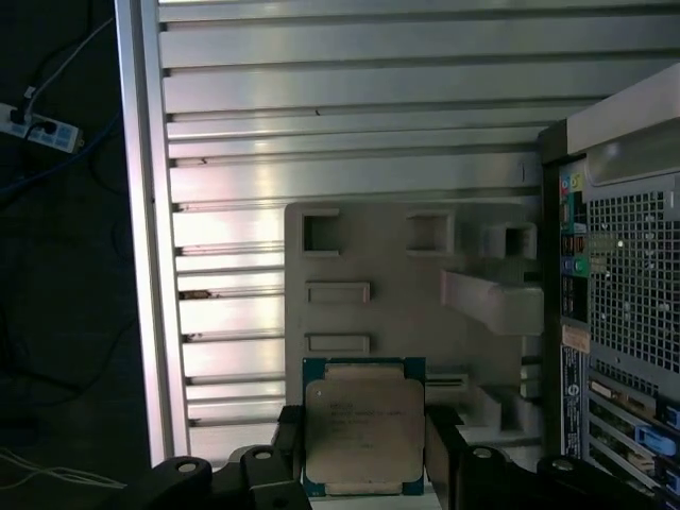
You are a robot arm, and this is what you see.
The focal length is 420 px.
Q: Does the cpu at (x=362, y=431) or the computer case at (x=628, y=266) sit farther from the camera?
A: The computer case.
Q: Point (x=114, y=465): how much farther than the grey tray at (x=372, y=243)?
A: 857 mm.
Q: Checking: how far is the grey tray at (x=372, y=243) from the computer case at (x=628, y=266)?
A: 193 mm.
Q: Depth of point (x=74, y=335) from the viewer?
A: 1203 mm.
Q: Which of point (x=443, y=133) and point (x=413, y=469) is at the greater distance from the camera?
A: Point (x=443, y=133).
Q: Nearer to camera: point (x=396, y=135), or point (x=15, y=238)?
A: Point (x=396, y=135).
Q: At what distance from the camera does point (x=235, y=444) appear?
A: 391 mm.
